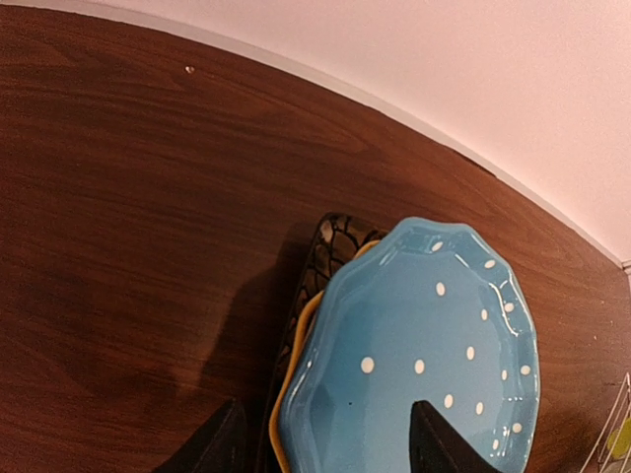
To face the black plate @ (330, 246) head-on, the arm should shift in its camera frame up.
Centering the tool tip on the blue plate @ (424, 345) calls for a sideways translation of 2.0 inches to the right.
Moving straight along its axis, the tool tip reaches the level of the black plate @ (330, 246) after 3.9 inches.
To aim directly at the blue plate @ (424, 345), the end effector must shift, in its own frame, down.
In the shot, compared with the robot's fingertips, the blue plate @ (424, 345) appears higher.
